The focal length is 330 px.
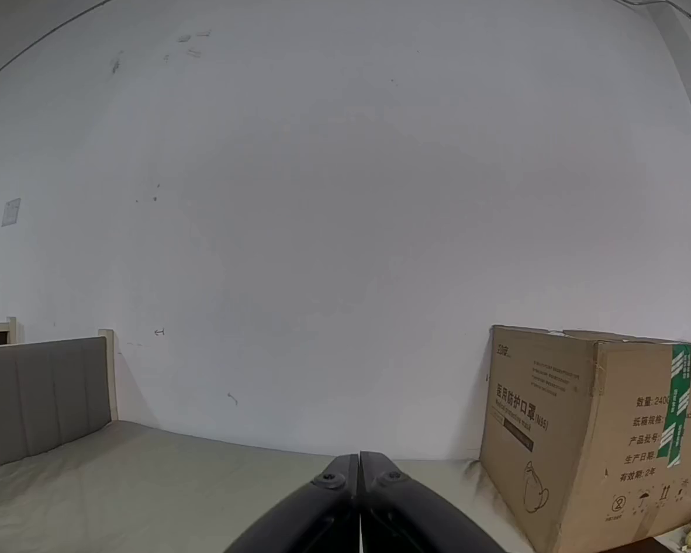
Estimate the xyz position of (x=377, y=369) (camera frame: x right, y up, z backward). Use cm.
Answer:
(11.0, -31.8, -109.9)

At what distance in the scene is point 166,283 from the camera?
1198 millimetres

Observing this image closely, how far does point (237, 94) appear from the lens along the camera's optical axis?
1258mm

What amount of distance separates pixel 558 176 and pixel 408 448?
1186mm

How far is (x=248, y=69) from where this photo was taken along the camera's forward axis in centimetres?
126.9

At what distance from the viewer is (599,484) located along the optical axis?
1.427 ft

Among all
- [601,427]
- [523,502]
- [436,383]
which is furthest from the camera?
[436,383]

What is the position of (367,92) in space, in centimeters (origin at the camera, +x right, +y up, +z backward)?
(7.7, 73.7, -120.6)

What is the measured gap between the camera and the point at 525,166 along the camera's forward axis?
43.96 inches

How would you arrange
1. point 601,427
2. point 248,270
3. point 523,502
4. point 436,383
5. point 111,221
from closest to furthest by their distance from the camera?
1. point 601,427
2. point 523,502
3. point 436,383
4. point 248,270
5. point 111,221

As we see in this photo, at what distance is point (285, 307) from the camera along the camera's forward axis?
1.15m

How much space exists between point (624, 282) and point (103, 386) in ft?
7.15

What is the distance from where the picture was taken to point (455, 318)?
3.588 feet

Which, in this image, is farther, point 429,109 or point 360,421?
point 429,109

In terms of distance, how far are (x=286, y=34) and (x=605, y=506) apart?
1.98 m

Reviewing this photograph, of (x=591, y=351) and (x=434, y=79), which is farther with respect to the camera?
(x=434, y=79)

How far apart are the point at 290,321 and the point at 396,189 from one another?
59.9cm

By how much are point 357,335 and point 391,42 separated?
1.24m

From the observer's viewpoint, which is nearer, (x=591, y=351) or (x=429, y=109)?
(x=591, y=351)

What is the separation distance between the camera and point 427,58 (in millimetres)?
1202

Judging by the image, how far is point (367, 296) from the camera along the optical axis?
1.13 meters

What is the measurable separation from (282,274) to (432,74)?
3.306 ft

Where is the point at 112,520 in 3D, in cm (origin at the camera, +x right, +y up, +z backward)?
(-55.4, -53.5, -49.7)
